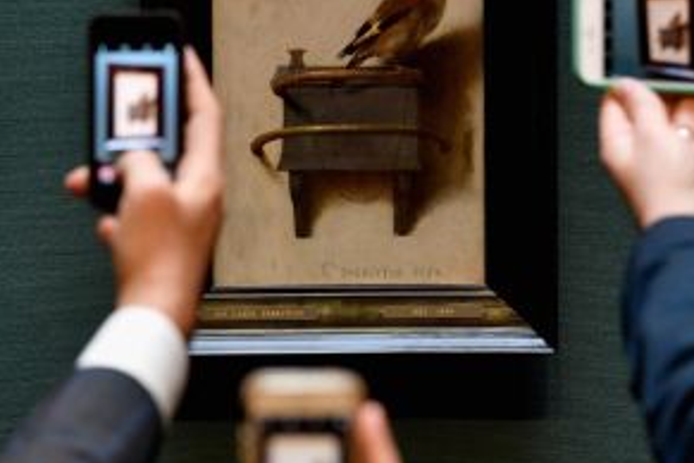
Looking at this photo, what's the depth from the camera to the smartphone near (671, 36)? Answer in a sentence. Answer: Relative to the camera, the smartphone near (671, 36) sits at a depth of 121.0 cm.
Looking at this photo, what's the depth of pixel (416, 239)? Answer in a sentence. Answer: Relative to the camera, pixel (416, 239) sits at a depth of 146.1 cm.
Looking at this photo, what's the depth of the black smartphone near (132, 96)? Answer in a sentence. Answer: Relative to the camera, the black smartphone near (132, 96) sits at a depth of 108.0 cm.
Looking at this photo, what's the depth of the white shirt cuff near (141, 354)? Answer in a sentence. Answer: Relative to the camera, the white shirt cuff near (141, 354) sits at a depth of 96.1 cm.
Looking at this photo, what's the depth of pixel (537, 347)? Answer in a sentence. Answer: Relative to the camera, pixel (537, 347) sits at a depth of 143.2 cm.
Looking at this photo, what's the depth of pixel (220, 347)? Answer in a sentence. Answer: Relative to the camera, pixel (220, 347) sits at a depth of 143.3 cm.
